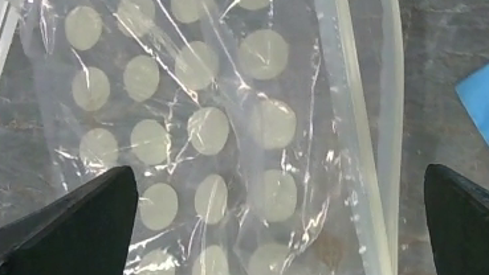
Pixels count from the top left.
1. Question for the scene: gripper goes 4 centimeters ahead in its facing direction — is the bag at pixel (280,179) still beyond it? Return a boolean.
True
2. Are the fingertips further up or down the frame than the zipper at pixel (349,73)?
Down
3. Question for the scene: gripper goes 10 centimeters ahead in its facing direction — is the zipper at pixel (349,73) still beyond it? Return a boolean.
False
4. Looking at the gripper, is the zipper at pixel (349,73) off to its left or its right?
right
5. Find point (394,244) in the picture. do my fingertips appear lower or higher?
Higher
